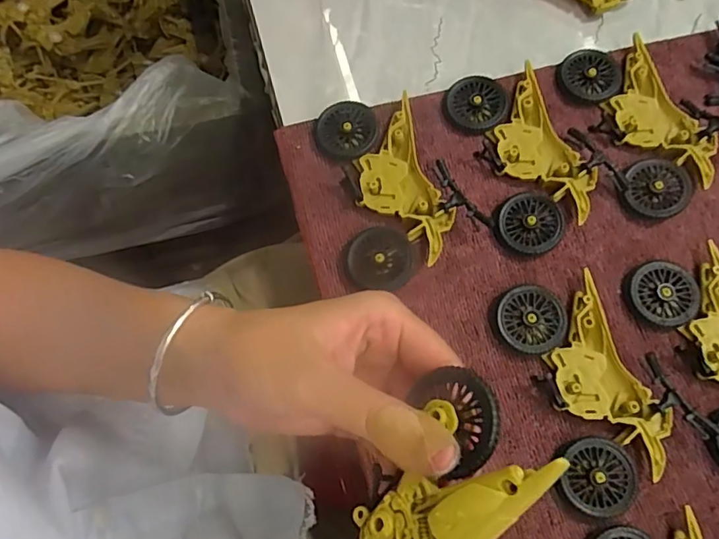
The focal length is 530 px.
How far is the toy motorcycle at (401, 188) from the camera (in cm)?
30.5
